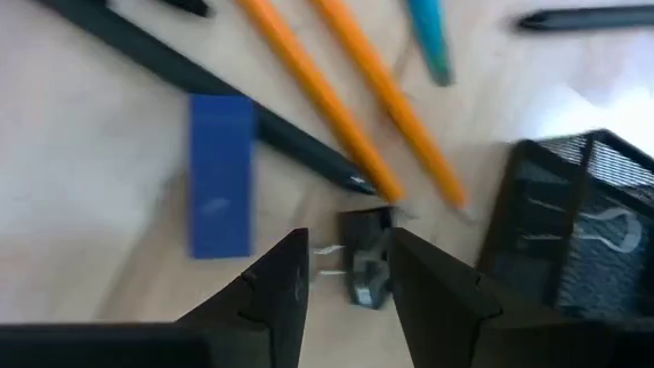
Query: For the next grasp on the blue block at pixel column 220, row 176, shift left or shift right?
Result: left
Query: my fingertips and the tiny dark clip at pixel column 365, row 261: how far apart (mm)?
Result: 22
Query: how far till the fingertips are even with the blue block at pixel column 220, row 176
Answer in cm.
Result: 0.9
